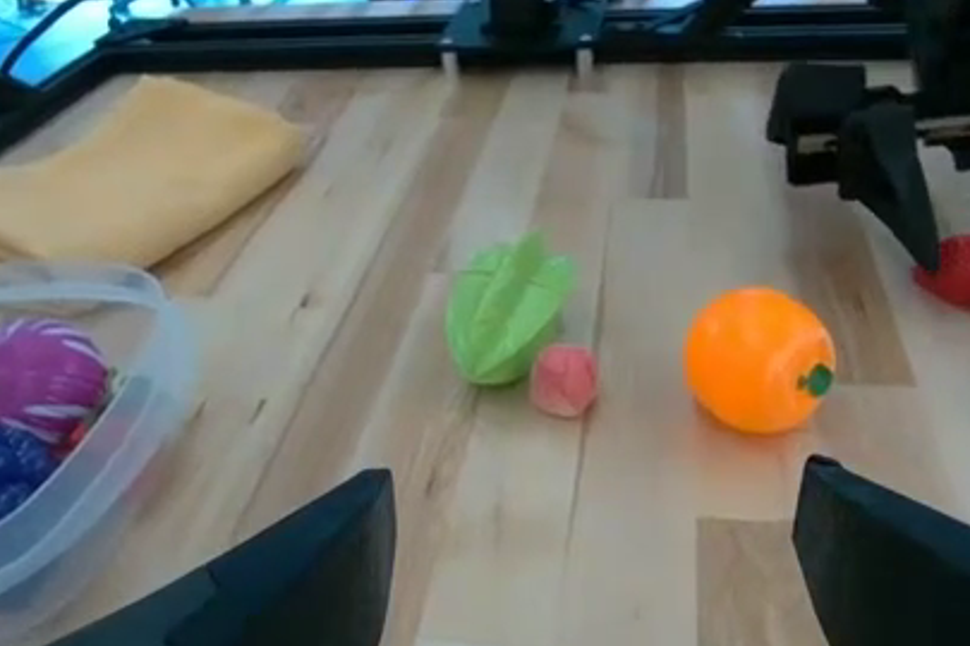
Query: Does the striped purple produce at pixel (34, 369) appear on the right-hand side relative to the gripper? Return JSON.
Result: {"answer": false}
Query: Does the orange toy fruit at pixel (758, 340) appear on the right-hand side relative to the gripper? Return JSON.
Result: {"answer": true}
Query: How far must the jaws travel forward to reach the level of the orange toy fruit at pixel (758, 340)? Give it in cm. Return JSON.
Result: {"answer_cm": 17.3}
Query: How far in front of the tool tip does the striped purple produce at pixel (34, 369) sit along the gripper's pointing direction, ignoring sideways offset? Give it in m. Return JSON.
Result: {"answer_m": 0.174}
